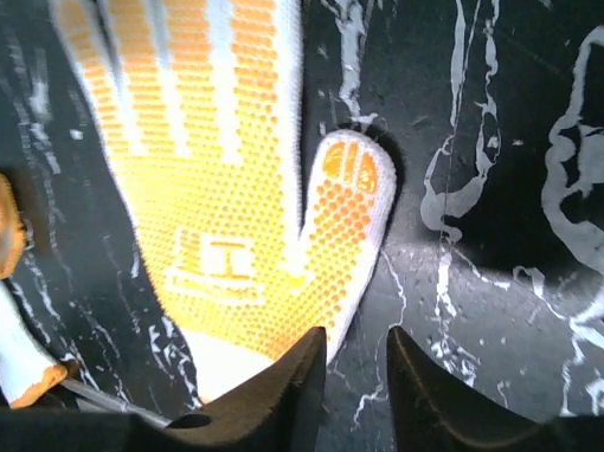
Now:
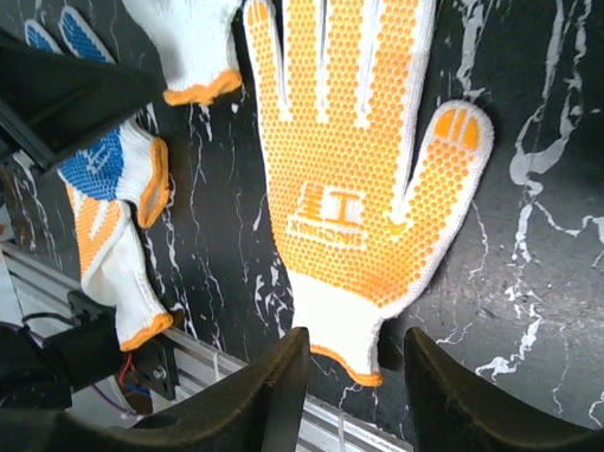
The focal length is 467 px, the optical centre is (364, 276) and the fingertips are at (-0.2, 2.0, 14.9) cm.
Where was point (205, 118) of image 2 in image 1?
[45, 146]
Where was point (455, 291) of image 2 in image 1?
[375, 347]
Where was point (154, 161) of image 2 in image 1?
out of view
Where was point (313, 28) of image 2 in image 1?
[146, 37]
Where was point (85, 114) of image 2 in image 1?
out of view
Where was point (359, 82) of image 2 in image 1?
[219, 107]
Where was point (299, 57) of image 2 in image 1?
[137, 74]
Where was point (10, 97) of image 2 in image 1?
out of view
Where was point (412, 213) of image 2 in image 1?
[311, 265]
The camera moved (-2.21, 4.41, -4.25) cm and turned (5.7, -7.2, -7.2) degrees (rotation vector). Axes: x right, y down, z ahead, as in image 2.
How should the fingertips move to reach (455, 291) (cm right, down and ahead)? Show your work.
In image 1: (375, 347)
Lens distortion: small
Corrected for the turn = (375, 347) rotated by (-5.7, 7.2, 7.2) degrees = (423, 401)
Parallax in y = 401 − 291 = 110 px
Pixels from centre = 401 − 276 = 125 px
Depth = (focal length × move down − pixels from centre × move ahead) ÷ parallax = (467 × 4.41 − 125 × (-4.25)) ÷ 110 = (2059.47 − (-531.25)) ÷ 110 = 2590.72 ÷ 110 = 23.6 cm
Right of the camera = (x − centre x) × depth ÷ focal length = (455 − 364) × 23.6 ÷ 467 = 4.6 cm
Down from the camera = (y − centre y) × depth ÷ focal length = (291 − 276) × 23.6 ÷ 467 = 0.8 cm
Offset = (right, down, depth) − fingertips = (4.6, 0.8, 23.6) − (-0.2, 2.0, 14.9) = (4.8, -1.2, 8.7) cm
Would the fingertips close on that exact spot? no
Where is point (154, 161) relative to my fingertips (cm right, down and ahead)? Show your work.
In image 1: out of view, so can't triangulate
Depth ≈ 34.1 cm
Right of the camera ≈ -15.5 cm
Down from the camera ≈ -8.5 cm
Offset = (right, down, depth) − fingertips = (-15.5, -8.5, 34.1) − (-0.2, 2.0, 14.9) = (-15.3, -10.5, 19.2) cm
Would the fingertips close on that exact spot? no
